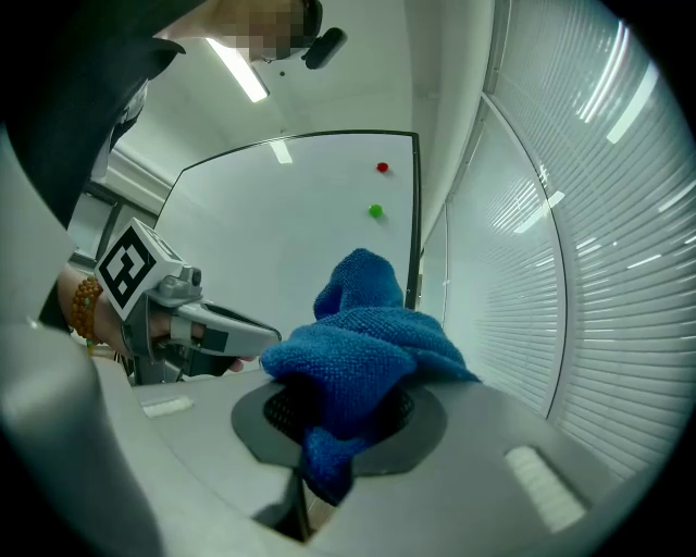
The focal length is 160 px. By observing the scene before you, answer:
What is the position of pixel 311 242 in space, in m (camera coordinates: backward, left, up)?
(-0.365, 0.080, 0.076)

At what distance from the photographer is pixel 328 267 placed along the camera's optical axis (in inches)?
13.61

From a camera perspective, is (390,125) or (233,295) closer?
(233,295)

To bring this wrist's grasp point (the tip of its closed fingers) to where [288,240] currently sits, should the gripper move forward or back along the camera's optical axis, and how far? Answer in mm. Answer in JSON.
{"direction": "forward", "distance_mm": 265}

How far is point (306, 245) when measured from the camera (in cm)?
36.5

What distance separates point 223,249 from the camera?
1.286 feet

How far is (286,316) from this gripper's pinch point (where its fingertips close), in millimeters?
253

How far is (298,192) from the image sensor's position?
0.408 m

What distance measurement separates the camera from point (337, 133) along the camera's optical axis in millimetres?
466

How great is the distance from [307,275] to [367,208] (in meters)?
0.209

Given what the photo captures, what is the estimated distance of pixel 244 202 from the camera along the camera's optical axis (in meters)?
0.425

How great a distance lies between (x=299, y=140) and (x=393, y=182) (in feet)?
1.269

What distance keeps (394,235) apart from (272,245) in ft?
0.932

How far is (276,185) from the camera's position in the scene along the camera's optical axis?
425 mm

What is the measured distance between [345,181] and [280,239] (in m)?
0.228

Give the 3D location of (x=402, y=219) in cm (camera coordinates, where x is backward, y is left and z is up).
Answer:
(-35.0, -12.6, 12.7)

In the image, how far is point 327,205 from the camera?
38.6cm

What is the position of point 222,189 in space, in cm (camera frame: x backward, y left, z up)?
(-46.6, 44.6, 30.6)

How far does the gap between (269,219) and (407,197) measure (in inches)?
13.89

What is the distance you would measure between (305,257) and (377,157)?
0.356 meters

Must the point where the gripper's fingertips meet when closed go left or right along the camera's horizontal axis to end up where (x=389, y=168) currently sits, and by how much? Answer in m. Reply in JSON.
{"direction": "right", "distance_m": 0.124}

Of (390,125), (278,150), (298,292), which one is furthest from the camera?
(390,125)

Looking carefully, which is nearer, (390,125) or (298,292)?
(298,292)

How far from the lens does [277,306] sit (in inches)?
13.18

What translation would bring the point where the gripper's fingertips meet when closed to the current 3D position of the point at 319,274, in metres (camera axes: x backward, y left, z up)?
(-0.238, 0.052, 0.054)

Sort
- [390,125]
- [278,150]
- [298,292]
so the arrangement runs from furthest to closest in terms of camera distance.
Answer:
[390,125] → [278,150] → [298,292]
